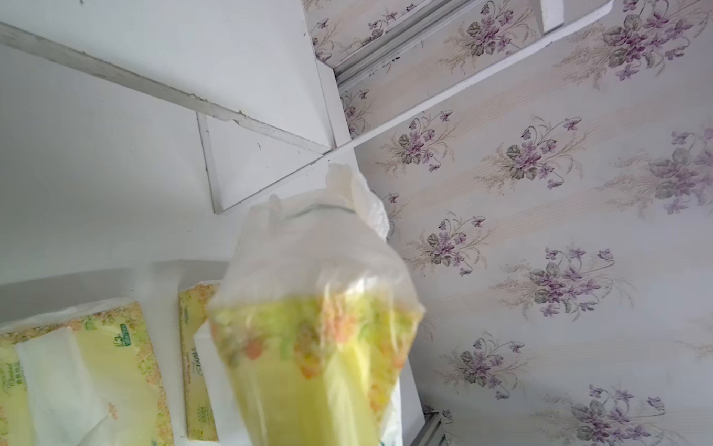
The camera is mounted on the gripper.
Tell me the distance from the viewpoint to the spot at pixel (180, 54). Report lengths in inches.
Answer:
7.4
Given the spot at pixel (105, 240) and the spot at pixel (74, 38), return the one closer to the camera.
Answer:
spot at pixel (74, 38)
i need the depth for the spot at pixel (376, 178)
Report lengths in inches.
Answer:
32.7
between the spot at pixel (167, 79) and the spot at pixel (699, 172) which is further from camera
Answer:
spot at pixel (699, 172)
